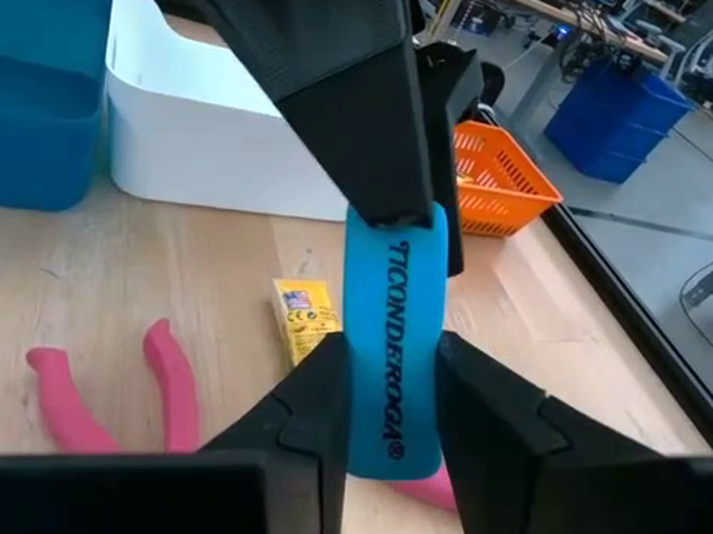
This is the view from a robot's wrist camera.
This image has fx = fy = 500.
I'd like to know which is nearer the camera: the light-blue eraser at (394, 320) or point (151, 185). Format: JSON
Answer: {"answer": "light-blue eraser at (394, 320)"}
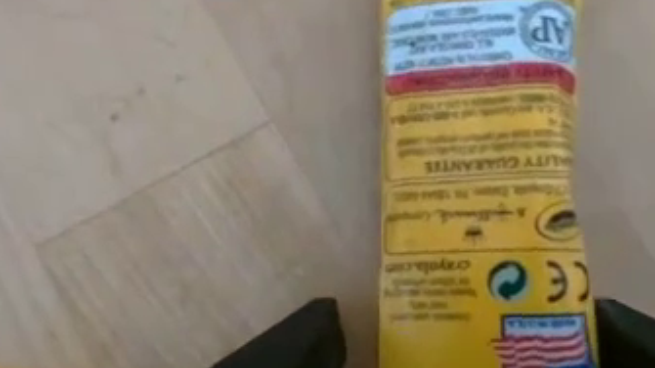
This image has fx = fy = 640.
I'd like to know which is nearer the camera: point (640, 132) or the yellow packet at (485, 214). Format: JSON
Answer: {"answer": "yellow packet at (485, 214)"}
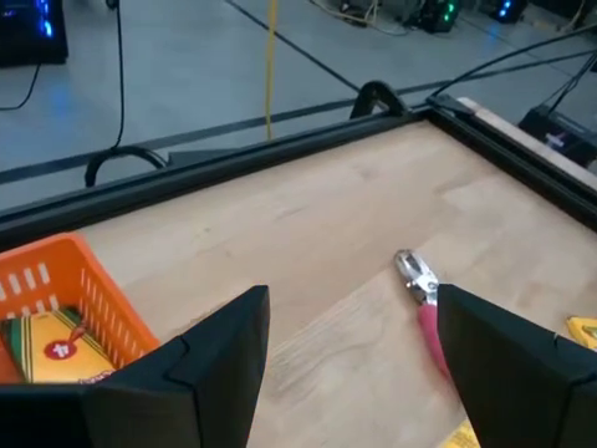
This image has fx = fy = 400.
I'd like to know which is nearer the camera: the yellow packet at (51, 342) or point (327, 275). Format: JSON
Answer: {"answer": "yellow packet at (51, 342)"}
